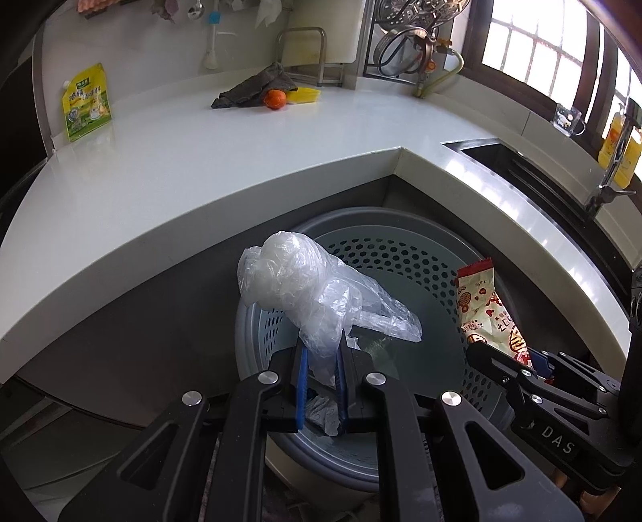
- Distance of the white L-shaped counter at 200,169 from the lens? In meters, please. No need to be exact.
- 0.17 m
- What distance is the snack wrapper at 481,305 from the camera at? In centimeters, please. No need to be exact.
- 15 cm
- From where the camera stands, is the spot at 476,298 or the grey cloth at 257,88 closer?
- the spot at 476,298
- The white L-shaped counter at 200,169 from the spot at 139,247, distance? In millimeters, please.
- 82 mm
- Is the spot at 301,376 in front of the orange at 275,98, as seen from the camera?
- yes
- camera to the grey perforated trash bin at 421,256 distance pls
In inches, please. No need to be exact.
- 11 in
